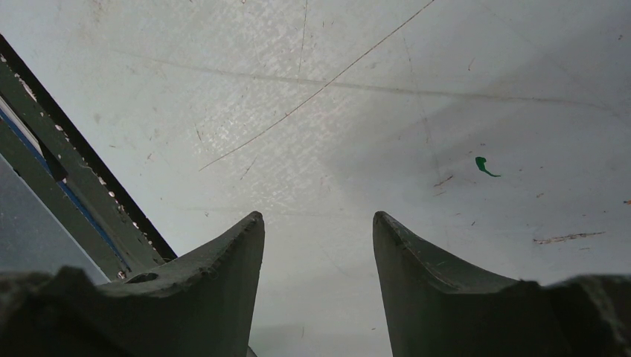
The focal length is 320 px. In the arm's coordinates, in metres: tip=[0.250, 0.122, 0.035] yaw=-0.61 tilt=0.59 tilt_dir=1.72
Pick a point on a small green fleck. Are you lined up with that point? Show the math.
Small green fleck: at (481, 161)
Going straight down, the gripper lands at: (341, 188)
Offset right in the picture ~ 0.064 m
Offset up in the picture ~ 0.027 m
Picture right, in the arm's axes = (cos(yaw), sin(yaw)) = (cos(-0.61), sin(-0.61)) = (0.820, -0.573)
Picture up, in the arm's axes = (-sin(yaw), cos(yaw)) = (0.573, 0.820)
Move = offset right * picture right + offset up * picture up = 0.064 * (0.820, -0.573) + 0.027 * (0.573, 0.820) = (0.068, -0.015) m
Goal = tip + move = (0.250, 0.122) + (0.068, -0.015) = (0.318, 0.107) m
Distance to move = sqrt(0.068**2 + (-0.015)**2) = 0.070 m
Lined up (within 0.02 m)? 0.070 >= 0.02, so no
